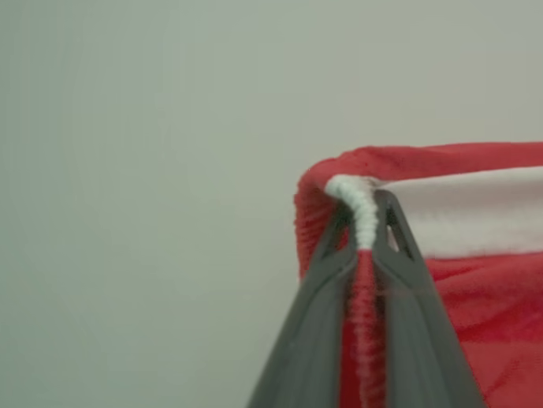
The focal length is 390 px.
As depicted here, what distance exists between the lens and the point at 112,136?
336 mm

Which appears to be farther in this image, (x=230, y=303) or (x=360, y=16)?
(x=230, y=303)

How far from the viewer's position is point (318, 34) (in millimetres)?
340

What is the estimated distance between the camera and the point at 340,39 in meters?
0.34

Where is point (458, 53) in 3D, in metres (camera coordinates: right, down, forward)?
(0.182, -0.150, 0.341)

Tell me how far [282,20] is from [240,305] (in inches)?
10.50

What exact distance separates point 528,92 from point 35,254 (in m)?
0.48

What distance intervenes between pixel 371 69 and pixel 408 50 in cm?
4.0

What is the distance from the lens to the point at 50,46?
31.3cm

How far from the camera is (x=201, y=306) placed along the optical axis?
1.261ft

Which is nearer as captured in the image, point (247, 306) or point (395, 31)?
point (395, 31)

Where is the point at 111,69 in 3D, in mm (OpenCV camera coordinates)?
(-124, -107, 325)

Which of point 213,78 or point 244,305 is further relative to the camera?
point 244,305

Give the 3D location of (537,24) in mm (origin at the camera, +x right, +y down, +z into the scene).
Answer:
(275, -190, 341)

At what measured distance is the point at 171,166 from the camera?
1.163ft

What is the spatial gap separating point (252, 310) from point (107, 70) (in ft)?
0.80

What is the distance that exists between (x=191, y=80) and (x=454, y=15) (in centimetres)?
25.3

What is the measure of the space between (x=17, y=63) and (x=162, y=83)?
97 mm

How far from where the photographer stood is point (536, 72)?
34.8 centimetres

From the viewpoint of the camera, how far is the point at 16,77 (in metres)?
0.31

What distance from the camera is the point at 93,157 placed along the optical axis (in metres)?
0.34
